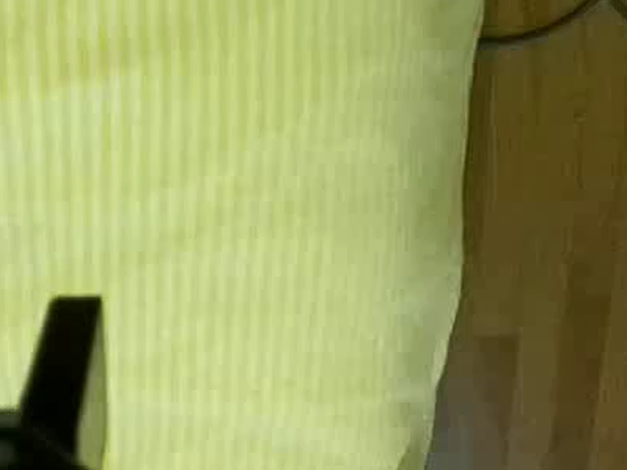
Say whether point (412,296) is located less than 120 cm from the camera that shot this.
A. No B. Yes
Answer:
B.
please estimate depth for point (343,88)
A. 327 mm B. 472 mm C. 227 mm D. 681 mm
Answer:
B.
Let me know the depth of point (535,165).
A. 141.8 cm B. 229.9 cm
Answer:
A.
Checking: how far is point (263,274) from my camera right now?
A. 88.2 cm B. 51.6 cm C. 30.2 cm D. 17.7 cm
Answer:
B.
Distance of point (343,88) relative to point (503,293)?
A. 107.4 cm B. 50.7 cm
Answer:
A.
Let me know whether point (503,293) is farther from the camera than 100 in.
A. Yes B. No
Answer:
B.
